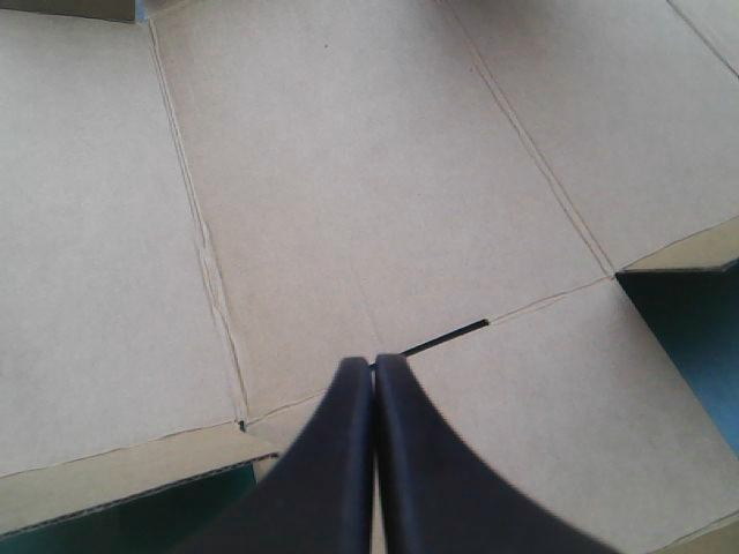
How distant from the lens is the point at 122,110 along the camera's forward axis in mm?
380

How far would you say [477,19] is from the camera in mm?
381

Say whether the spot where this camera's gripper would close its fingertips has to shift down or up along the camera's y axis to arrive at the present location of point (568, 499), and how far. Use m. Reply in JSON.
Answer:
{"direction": "down", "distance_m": 0.069}

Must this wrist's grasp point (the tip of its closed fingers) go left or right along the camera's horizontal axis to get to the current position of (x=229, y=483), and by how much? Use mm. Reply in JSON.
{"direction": "left", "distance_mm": 61}

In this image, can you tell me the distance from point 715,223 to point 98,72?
393 millimetres

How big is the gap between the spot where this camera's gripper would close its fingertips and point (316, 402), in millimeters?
151

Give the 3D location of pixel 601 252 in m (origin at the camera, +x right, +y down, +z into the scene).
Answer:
(0.116, 0.002, 0.284)

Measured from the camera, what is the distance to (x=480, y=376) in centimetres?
26.0

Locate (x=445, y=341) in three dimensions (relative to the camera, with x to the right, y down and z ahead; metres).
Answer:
(0.038, 0.044, 0.271)

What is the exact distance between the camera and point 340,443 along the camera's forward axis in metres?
0.083

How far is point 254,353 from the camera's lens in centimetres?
28.0

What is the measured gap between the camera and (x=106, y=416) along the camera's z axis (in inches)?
10.76

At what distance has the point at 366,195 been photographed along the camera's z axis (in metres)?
0.319

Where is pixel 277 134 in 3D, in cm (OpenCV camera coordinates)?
(-5.4, -7.0, 35.1)

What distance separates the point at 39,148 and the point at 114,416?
7.77 inches

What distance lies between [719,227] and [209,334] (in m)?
0.258

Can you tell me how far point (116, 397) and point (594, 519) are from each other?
21.9 cm

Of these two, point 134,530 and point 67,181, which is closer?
point 134,530

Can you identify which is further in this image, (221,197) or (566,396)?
(221,197)

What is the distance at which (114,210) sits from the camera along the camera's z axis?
0.337 meters

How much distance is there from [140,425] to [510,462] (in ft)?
0.534

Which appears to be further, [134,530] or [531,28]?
[531,28]

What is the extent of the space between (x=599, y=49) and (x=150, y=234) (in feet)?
0.952

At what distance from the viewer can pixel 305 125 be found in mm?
352

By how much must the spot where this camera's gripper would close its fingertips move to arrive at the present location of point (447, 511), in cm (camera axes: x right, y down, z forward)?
(0.8, -0.2, -5.5)
